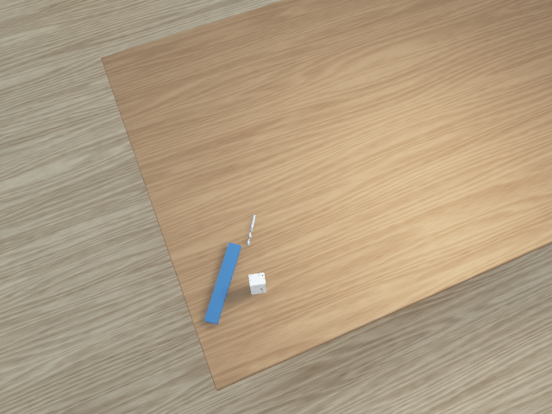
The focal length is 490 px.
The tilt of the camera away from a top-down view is 24 degrees.
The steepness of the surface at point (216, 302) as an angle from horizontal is 0 degrees.
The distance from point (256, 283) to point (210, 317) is 122 mm.
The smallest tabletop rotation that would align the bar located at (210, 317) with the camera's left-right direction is 75 degrees.
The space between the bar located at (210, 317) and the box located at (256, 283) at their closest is 41 mm.
